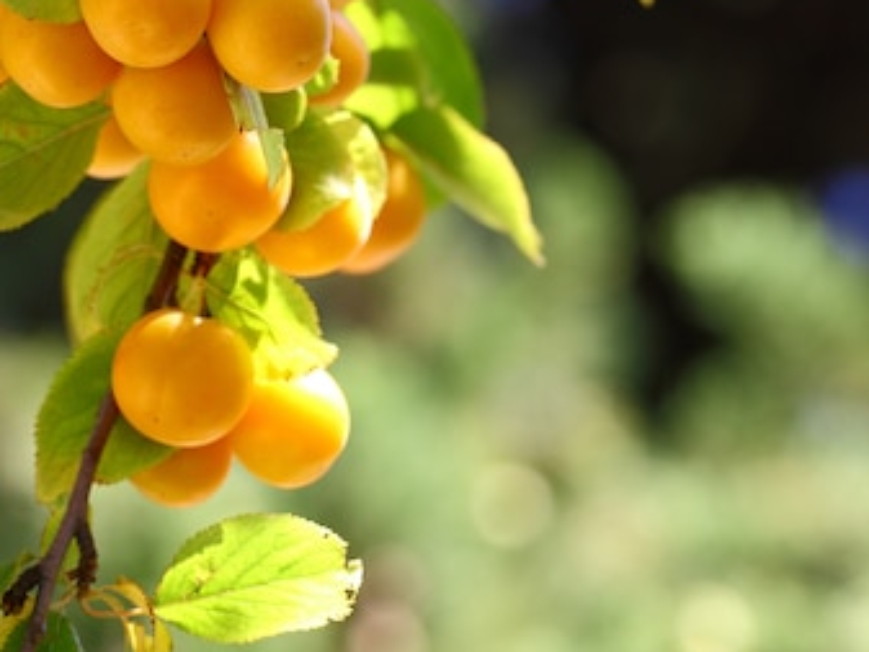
Find the distance between the green leaf located at <259, 581> and the camera. (in centimeters) Digits only. 49.5
depth of the spot at pixel <194, 29>
(in centimeters) Digits only. 46.0
Is the round fruit located at <181, 377> at less than 100 centimeters from the camera? Yes.
Estimate the camera's range to the spot at pixel <269, 55>. (in centimeters) Digits only. 45.8
What's the distance to the spot at pixel <230, 387> from the camera position, in centimeters? Digits only. 49.1
